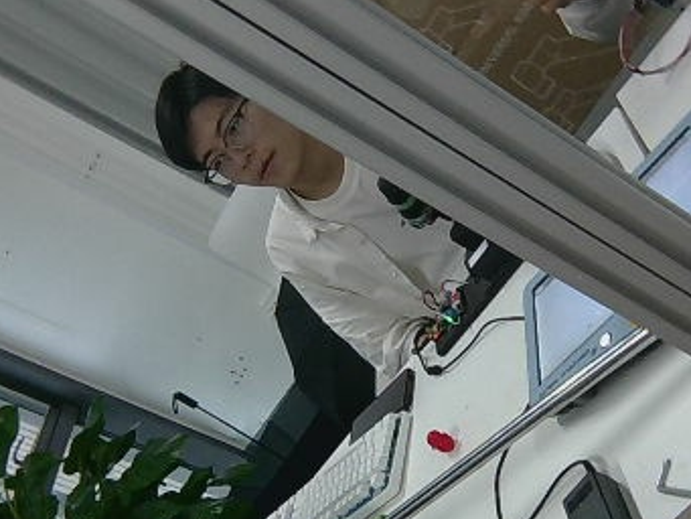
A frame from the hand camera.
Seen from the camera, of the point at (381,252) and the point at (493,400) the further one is the point at (381,252).
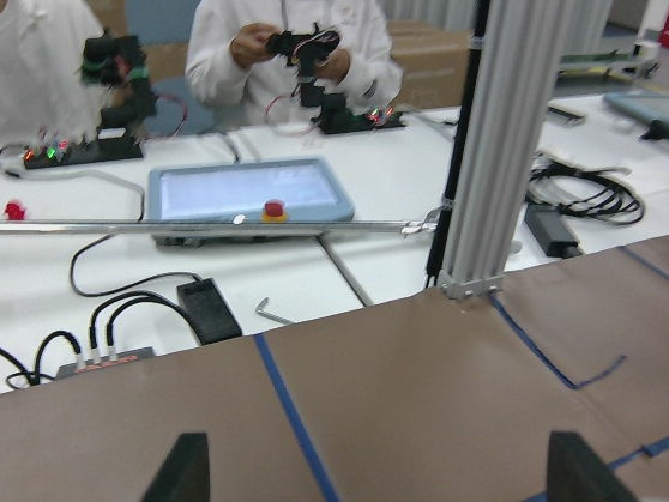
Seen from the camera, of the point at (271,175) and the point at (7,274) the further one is the point at (271,175).
